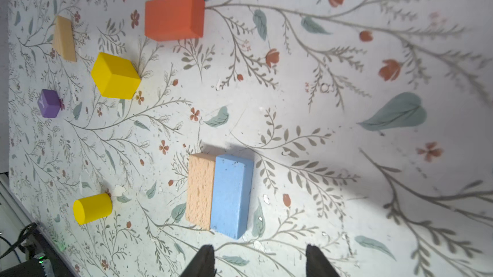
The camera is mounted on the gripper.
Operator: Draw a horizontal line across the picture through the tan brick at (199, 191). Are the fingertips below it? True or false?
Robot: True.
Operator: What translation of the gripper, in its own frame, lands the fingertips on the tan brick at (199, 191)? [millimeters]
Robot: Move 51 millimeters left, 21 millimeters down and 74 millimeters forward.
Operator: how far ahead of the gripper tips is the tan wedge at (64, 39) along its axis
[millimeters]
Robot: Looks like 237 millimeters.
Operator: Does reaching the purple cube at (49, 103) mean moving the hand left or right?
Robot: The purple cube at (49, 103)? left.
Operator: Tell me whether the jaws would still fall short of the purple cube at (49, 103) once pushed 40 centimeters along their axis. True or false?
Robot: false
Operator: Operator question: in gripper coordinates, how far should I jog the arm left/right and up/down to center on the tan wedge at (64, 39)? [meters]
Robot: Shift 0.26 meters left and 0.09 meters up.
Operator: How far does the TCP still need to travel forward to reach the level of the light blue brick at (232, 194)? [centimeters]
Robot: Approx. 6 centimeters.
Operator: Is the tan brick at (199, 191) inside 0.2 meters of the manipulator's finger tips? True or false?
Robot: true
